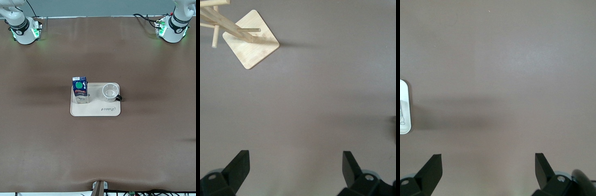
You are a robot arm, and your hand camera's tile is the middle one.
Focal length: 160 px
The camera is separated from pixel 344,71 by 59.1 centimeters.
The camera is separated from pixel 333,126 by 62.3 centimeters.
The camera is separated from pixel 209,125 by 66.9 centimeters.
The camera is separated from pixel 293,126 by 63.8 centimeters.
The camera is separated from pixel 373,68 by 58.0 centimeters.
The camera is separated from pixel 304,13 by 57.7 centimeters.
